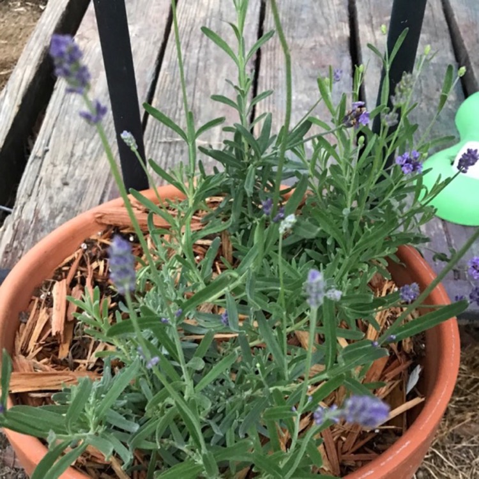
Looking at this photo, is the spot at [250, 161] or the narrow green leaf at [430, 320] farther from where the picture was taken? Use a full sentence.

In terms of distance to the camera, between the spot at [250, 161] and the narrow green leaf at [430, 320] the larger belongs to the spot at [250, 161].

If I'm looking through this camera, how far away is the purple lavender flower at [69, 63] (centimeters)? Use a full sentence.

Looking through the camera, the purple lavender flower at [69, 63] is about 40.4 centimetres away.

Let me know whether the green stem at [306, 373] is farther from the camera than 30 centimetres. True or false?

True

